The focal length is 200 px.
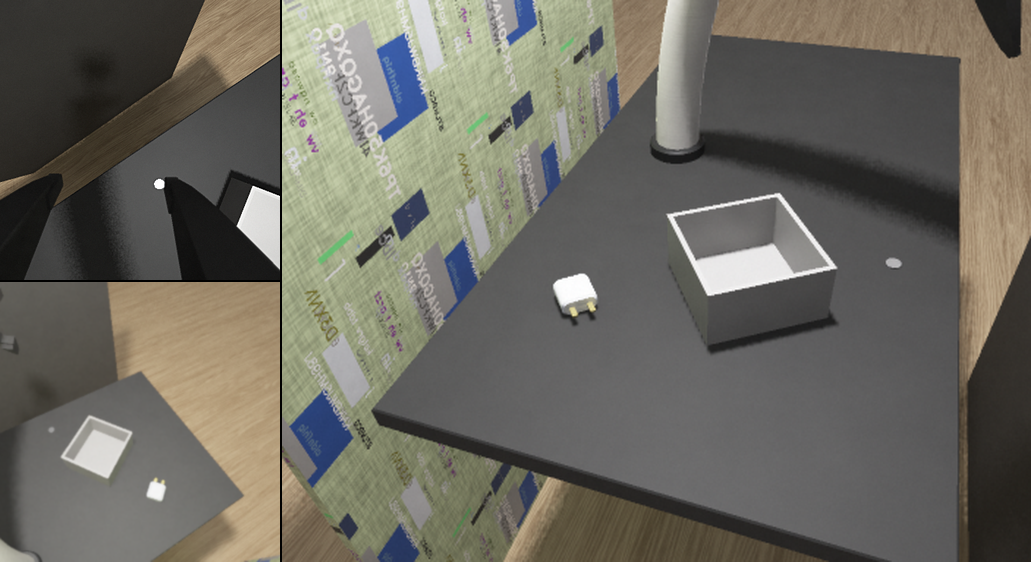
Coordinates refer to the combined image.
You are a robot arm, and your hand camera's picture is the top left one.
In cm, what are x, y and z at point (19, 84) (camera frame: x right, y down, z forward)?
(-25.9, -11.9, 41.7)

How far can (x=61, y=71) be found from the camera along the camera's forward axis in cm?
47.6

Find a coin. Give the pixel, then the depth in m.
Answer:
(159, 184), 0.409 m

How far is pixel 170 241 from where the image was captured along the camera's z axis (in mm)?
409

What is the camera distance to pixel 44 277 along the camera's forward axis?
411 mm

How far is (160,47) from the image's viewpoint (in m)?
0.741

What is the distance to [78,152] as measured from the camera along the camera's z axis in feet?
4.455

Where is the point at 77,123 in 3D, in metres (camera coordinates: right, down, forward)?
(-0.302, -0.078, 0.963)

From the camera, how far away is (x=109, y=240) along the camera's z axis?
411mm

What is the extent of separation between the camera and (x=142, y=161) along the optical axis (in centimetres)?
41.2

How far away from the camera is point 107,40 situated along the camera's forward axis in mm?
484

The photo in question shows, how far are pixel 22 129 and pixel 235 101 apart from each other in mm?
603
